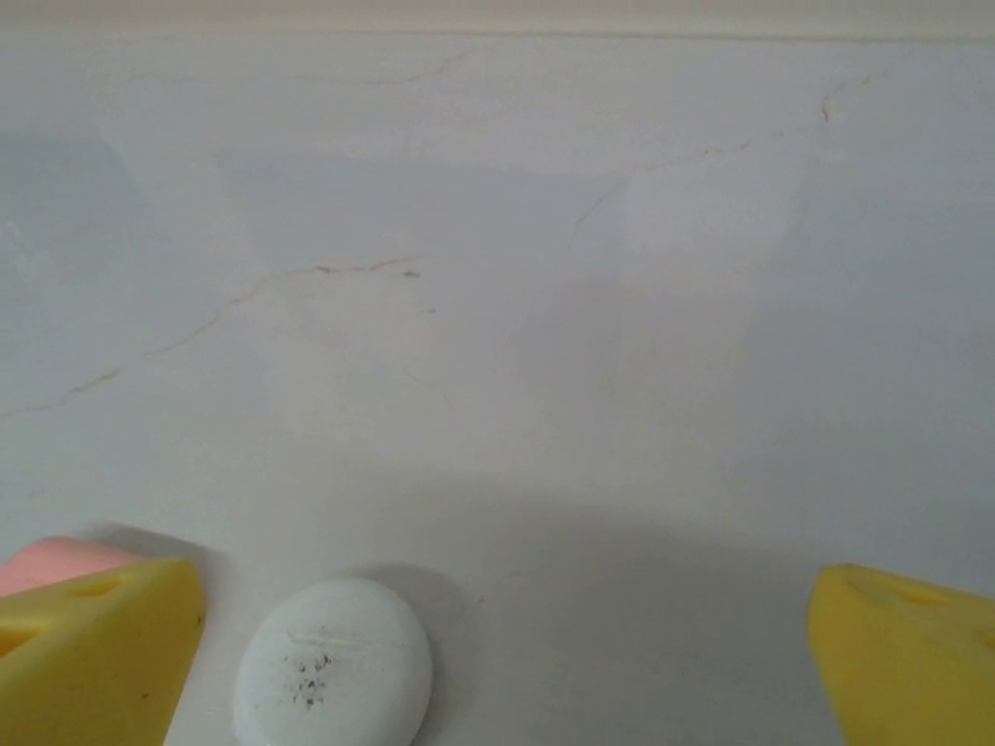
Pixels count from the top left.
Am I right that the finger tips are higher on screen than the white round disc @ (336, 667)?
Yes.
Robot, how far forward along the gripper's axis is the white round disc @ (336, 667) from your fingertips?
2.9 centimeters along the approach axis.
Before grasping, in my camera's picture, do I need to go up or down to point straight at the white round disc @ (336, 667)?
Down, toward the white round disc @ (336, 667).
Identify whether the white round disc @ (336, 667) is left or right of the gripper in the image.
Left for the white round disc @ (336, 667).
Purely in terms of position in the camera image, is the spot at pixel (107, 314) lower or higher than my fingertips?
In the camera image, the spot at pixel (107, 314) appears higher than the fingertips.
